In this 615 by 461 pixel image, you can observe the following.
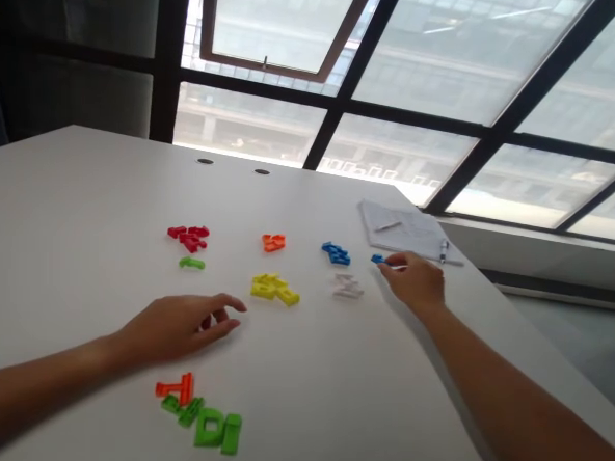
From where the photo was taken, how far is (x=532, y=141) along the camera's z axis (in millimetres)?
1892

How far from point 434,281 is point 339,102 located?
131.6cm

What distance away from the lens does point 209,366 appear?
1.169 feet

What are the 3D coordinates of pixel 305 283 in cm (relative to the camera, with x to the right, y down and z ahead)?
(-0.8, 12.2, 56.9)

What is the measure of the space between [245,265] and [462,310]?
0.406 metres

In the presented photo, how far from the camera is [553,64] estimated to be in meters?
1.647

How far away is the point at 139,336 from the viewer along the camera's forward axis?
0.320 metres

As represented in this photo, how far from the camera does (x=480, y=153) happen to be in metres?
1.882

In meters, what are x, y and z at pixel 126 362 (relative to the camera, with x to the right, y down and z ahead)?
(-0.184, 0.181, 0.304)

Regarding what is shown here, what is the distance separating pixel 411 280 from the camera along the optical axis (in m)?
0.547

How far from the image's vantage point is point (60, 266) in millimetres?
577

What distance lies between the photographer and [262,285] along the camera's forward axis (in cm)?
50.9

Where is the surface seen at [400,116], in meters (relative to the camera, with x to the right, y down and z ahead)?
(0.417, -0.721, 1.645)

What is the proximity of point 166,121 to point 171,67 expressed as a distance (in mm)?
311

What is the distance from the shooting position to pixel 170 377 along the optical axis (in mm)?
326

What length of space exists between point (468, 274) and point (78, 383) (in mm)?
751

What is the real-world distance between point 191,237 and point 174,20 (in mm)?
1483
